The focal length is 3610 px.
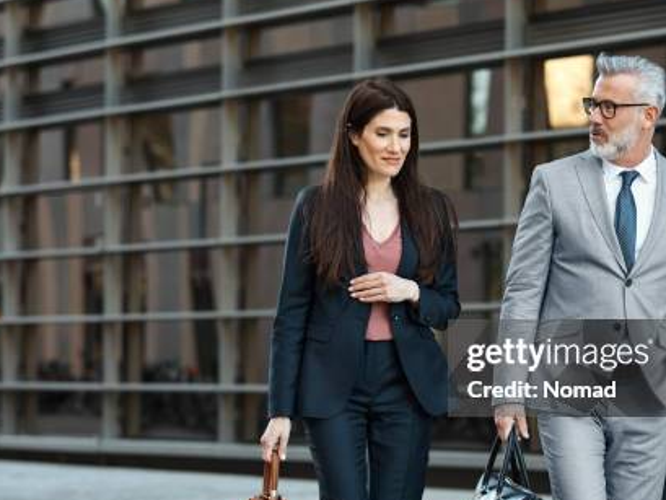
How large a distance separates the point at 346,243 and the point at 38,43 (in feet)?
93.0

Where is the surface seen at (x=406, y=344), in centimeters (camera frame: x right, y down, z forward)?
(22, 28, 1087)

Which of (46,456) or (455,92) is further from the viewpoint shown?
(46,456)

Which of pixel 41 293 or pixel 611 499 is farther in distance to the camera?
pixel 41 293

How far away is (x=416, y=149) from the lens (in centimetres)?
1119

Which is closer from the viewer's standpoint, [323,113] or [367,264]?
[367,264]

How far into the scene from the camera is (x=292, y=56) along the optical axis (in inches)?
1347

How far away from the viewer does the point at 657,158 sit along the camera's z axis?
36.7ft

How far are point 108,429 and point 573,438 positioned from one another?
26088 millimetres

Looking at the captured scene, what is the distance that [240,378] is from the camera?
34.4 m

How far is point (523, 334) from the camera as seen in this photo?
10.8 meters

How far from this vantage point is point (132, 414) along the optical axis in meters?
36.5

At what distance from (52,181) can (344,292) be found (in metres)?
28.0

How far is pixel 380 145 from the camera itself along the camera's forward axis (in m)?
10.9

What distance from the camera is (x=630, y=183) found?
1099 cm

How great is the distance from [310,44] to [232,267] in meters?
2.36

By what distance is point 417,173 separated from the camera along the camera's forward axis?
443 inches

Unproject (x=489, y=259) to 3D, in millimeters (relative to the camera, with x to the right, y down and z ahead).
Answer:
(1329, 83, 30663)

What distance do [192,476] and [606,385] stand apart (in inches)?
915

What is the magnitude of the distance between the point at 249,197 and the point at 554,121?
548 centimetres

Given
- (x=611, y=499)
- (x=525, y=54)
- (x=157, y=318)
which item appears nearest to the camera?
(x=611, y=499)

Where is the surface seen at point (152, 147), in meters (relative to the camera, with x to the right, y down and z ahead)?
(-1.84, -1.05, 36.77)

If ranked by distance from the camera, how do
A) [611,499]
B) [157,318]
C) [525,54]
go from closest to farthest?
[611,499]
[525,54]
[157,318]
